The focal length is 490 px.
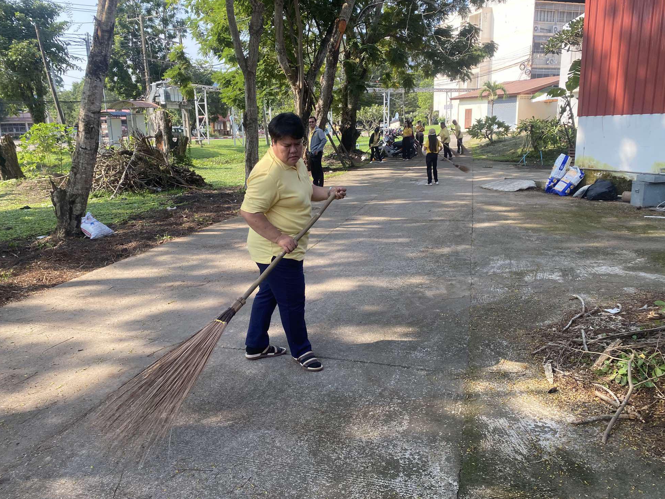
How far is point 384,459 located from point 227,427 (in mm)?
898

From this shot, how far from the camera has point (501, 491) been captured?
224cm

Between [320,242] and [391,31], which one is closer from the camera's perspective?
[320,242]

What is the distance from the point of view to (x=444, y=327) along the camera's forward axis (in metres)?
4.00

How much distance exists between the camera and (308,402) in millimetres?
3002

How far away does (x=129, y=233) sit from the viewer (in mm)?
7489

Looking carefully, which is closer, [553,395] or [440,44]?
[553,395]

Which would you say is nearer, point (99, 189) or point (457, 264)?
point (457, 264)

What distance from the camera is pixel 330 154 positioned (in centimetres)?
2042

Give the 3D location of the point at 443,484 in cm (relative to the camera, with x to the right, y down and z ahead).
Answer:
(52, 110, 230)

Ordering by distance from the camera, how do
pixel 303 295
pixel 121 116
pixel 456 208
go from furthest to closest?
pixel 121 116 > pixel 456 208 > pixel 303 295

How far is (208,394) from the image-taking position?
123 inches

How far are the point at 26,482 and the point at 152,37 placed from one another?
1729 inches

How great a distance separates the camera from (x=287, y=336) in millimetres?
3447

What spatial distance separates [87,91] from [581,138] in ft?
30.6

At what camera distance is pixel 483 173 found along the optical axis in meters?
14.6

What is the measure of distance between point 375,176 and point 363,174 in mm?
655

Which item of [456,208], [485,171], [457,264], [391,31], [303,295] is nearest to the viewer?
[303,295]

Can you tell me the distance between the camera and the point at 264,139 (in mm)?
39938

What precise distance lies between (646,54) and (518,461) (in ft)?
29.8

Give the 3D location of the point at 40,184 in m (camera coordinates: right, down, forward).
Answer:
(-7.71, -1.72, 13.08)

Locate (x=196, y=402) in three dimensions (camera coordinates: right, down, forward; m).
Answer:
(-0.84, 0.94, 3.04)

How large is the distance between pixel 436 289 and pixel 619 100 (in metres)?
7.14
